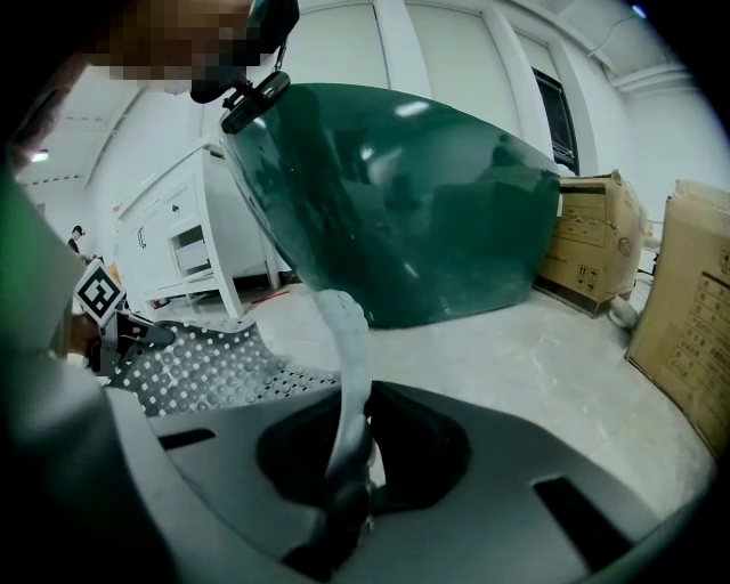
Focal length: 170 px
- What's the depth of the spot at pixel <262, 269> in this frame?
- 39.3in
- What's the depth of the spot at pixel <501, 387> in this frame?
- 10.9in
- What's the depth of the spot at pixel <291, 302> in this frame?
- 30.5in
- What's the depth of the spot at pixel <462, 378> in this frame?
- 12.6in
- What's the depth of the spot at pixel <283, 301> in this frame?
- 31.1in
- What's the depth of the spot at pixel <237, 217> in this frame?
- 27.5in
